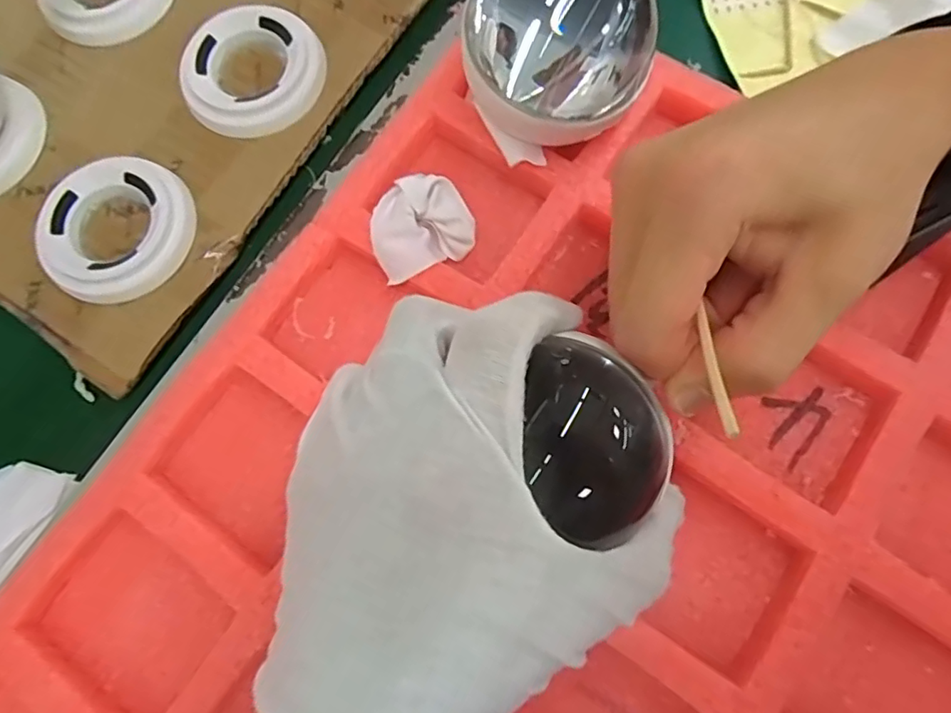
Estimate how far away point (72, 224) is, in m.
0.262
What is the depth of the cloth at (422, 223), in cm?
24.2
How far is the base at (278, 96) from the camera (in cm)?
28.6
